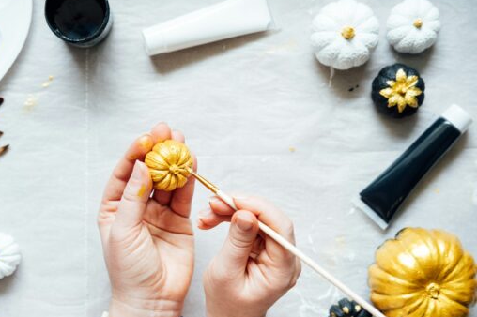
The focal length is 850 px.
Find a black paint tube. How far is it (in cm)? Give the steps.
Location: (411, 166)
Edges: (367, 215), (464, 111)
Apparent span = sqrt((464 - 367)**2 + (215 - 111)**2) = 142 px
Physical span ~ 13.0 cm
Depth = focal length * physical span / apparent span = 850 * 13.0 / 142 = 77.8 cm
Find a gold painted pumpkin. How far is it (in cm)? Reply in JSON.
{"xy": [423, 282], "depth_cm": 73.2}
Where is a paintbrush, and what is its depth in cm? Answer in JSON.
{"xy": [319, 270], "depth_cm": 65.6}
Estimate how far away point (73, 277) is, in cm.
79.3
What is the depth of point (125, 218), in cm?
69.3
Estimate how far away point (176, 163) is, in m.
0.691
